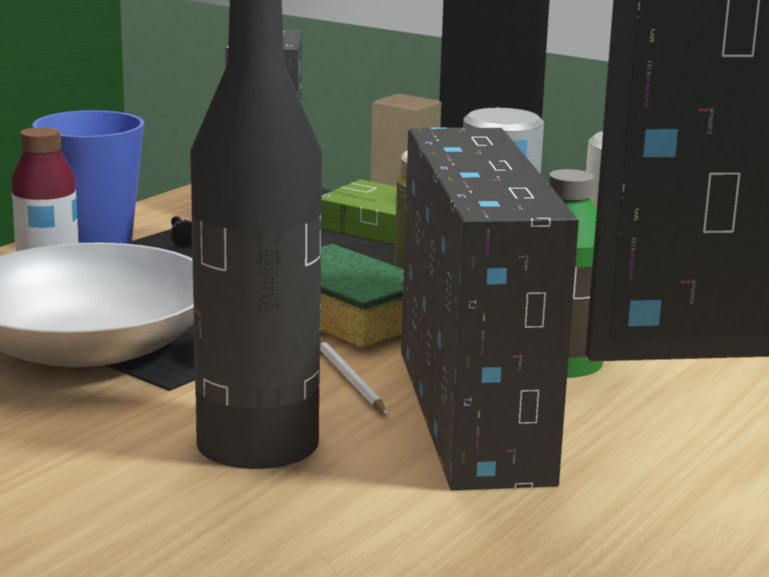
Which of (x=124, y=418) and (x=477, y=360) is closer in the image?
(x=477, y=360)

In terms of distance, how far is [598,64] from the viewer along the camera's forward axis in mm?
5822

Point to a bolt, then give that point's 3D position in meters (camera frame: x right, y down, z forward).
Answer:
(181, 232), at (-0.172, -0.047, 1.243)

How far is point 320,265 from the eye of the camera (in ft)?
2.85

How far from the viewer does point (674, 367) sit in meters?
1.04

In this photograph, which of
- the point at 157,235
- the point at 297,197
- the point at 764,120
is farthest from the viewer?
the point at 157,235

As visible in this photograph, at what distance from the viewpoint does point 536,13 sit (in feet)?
13.16

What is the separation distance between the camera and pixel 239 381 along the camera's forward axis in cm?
85.7

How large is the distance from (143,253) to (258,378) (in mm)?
286

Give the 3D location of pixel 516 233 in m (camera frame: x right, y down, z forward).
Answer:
(0.072, -0.030, 0.805)

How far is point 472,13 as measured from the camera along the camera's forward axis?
13.521 ft

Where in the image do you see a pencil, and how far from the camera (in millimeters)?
(351, 376), 992 millimeters

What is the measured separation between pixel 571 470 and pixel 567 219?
6.60 inches

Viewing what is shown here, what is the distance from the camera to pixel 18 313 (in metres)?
1.07

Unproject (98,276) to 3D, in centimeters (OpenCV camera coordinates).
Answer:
(-21.7, -0.9, 110.9)

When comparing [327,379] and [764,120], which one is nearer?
[764,120]

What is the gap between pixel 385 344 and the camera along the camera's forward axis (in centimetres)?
106.5

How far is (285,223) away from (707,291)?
253 millimetres

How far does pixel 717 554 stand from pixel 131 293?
50.1 cm
